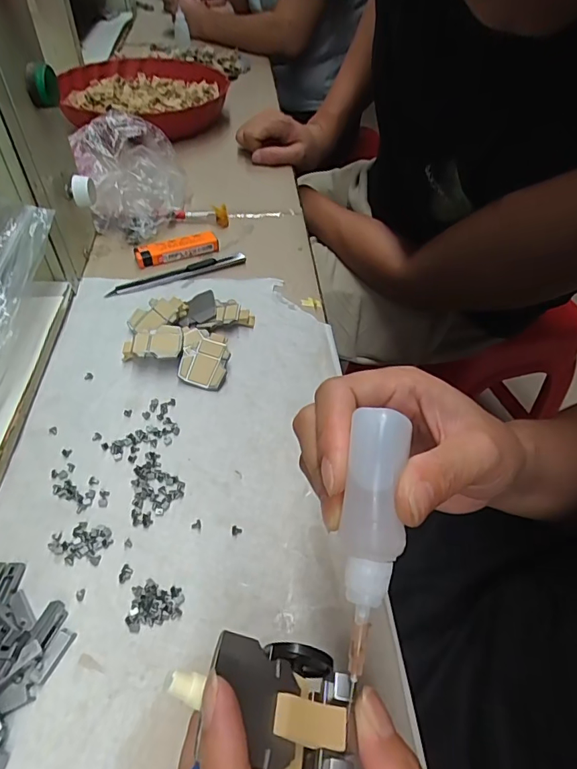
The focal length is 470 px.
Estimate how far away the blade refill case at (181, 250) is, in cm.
45.7
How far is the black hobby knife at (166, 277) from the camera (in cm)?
43.4
